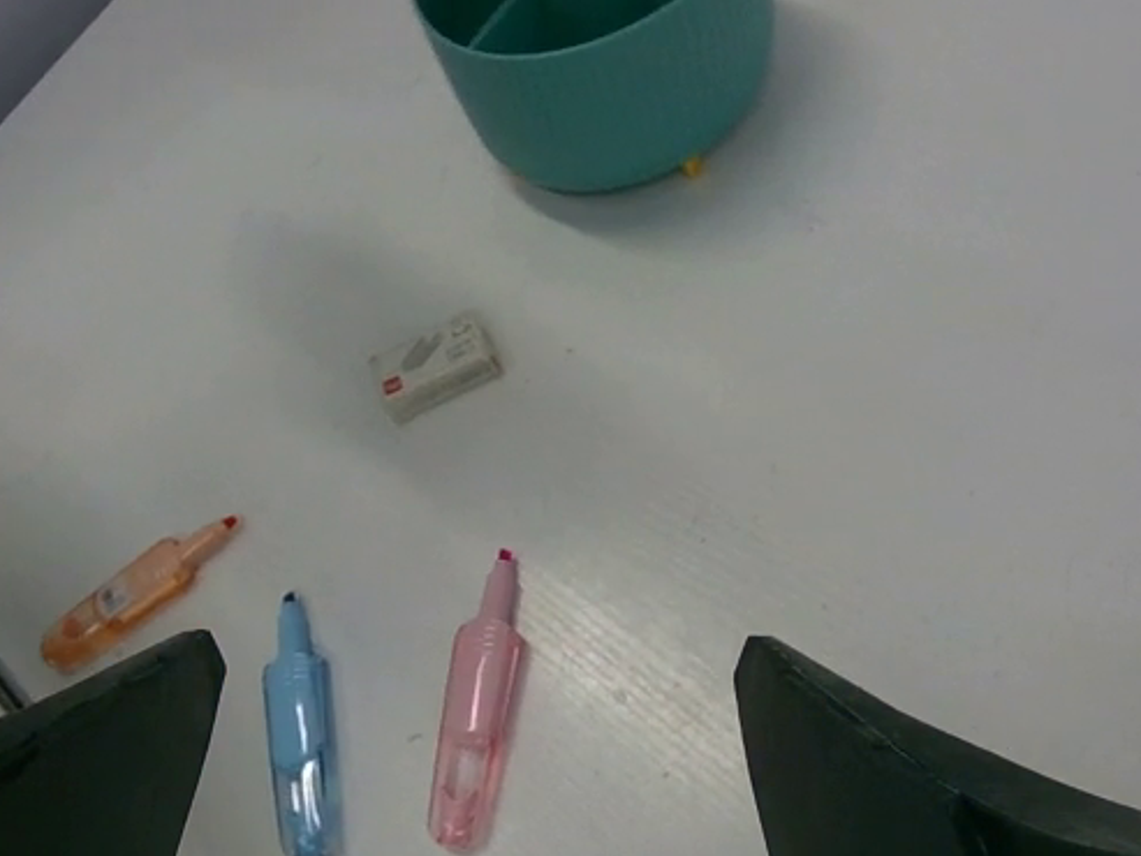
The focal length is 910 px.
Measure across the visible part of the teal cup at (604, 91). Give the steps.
Actual span ≈ 13.1 cm
Edges: (454, 91), (757, 91)
Span in the image = 757 - 454 = 303 px
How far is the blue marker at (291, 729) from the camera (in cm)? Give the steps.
Actual span ≈ 2.5 cm
Edges: (269, 731), (332, 726)
Span in the image = √((332 - 269)² + (731 - 726)²) = 63 px
Distance from the camera = focal length · actual span / span in the image = 910 · 2.5 / 63 = 36.1 cm
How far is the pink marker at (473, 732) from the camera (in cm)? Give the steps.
Actual span ≈ 11.6 cm
Edges: (455, 849), (503, 550)
Span in the image = √((503 - 455)² + (849 - 550)²) = 303 px
Distance from the camera = focal length · actual span / span in the image = 910 · 11.6 / 303 = 34.8 cm
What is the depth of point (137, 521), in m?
0.450
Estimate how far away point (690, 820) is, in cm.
31.2
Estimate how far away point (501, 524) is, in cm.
38.0
